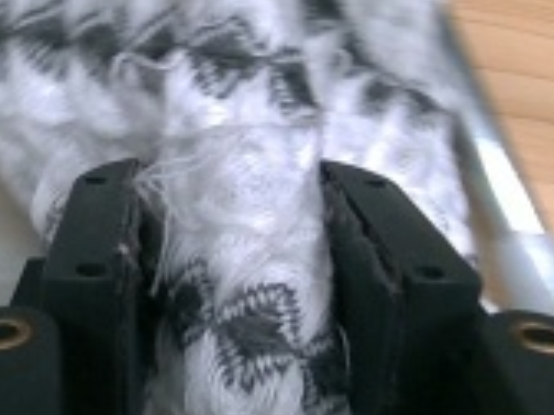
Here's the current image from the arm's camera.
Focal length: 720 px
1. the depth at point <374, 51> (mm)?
110
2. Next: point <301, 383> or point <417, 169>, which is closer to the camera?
point <301, 383>
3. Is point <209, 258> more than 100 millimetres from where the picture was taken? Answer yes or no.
no
